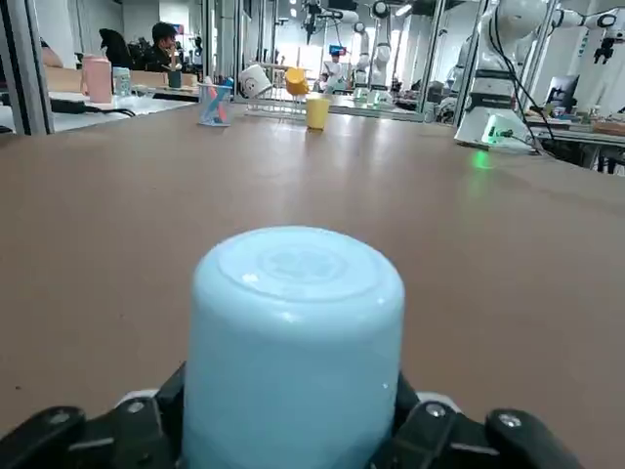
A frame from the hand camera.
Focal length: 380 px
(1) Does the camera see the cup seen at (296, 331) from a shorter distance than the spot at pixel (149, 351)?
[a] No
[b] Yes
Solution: b
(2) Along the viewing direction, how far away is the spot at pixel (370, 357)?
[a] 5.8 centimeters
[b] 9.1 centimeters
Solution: b
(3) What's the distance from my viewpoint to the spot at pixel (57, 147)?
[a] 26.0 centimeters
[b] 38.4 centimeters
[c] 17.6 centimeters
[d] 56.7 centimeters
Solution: d
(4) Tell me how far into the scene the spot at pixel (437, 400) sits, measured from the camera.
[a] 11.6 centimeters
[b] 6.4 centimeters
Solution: a
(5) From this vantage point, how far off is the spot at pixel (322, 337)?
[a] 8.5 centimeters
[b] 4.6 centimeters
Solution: a
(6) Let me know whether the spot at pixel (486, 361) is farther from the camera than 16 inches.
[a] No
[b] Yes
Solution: a
